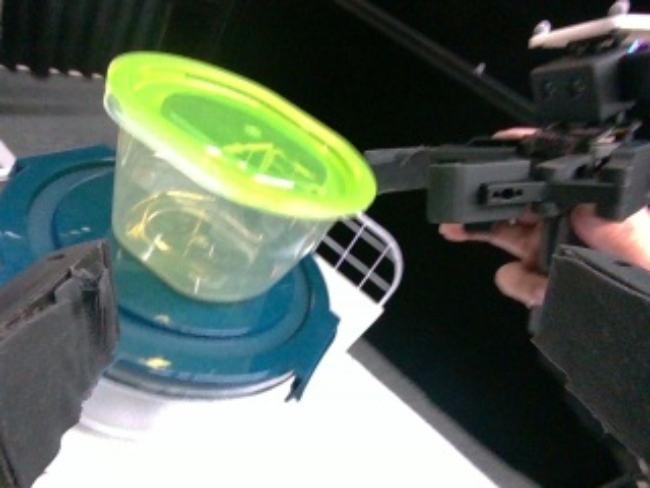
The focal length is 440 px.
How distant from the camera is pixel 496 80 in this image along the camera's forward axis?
106.8 centimetres

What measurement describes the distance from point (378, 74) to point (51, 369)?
4.013 ft

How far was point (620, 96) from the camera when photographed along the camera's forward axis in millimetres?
230

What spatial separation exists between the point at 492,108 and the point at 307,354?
104.7cm

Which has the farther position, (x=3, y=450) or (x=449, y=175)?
(x=449, y=175)

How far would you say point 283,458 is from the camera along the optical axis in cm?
44.3

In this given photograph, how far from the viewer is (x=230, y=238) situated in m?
0.151

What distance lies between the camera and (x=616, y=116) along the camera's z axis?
0.766 feet

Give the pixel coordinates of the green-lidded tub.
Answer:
(232, 192)

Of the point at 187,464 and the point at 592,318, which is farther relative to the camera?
the point at 187,464

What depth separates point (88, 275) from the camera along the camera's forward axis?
3.16 inches

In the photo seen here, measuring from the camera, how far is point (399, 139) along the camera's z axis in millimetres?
1201

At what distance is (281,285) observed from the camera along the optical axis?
0.206 metres

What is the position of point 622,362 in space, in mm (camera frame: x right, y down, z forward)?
(49, 20, 78)

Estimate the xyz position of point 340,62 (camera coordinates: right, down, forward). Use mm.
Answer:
(39, -503, 1227)

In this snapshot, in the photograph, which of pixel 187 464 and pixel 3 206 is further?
pixel 187 464

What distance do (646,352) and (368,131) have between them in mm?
1208

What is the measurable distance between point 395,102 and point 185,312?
111.9 centimetres
